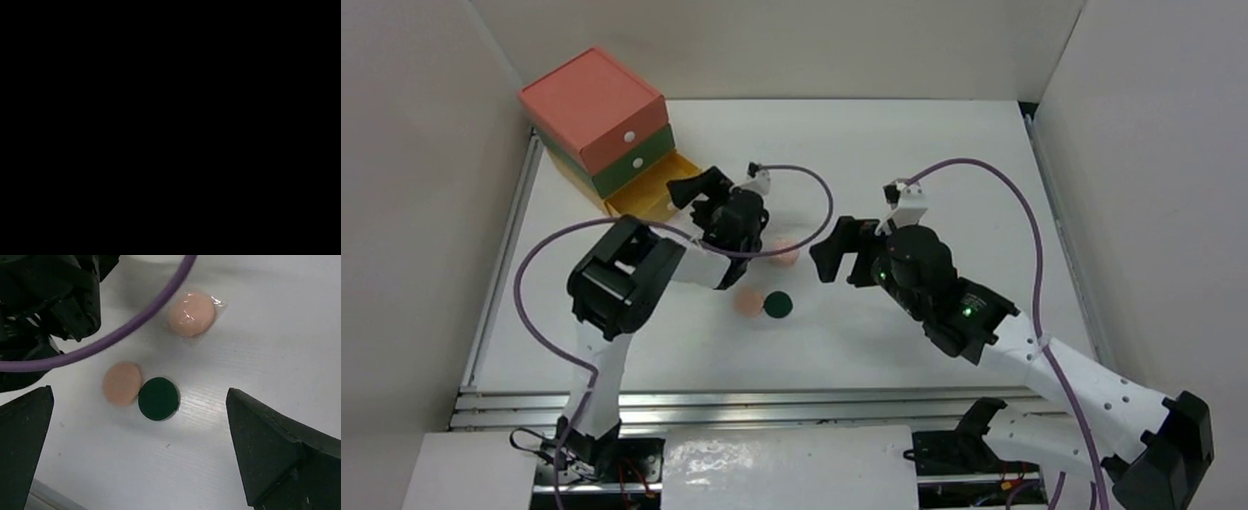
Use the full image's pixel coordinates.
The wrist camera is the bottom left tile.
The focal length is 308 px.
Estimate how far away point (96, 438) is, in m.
0.40
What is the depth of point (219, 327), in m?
0.37
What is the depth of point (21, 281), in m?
0.22
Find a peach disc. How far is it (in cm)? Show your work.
Pixel: (123, 383)
Endpoints: (122, 362), (122, 406)
Span in the image = 406 - 362 = 44 px
Physical span ~ 5.8 cm
Depth = focal length * physical span / span in the image = 308 * 5.8 / 44 = 40.6 cm
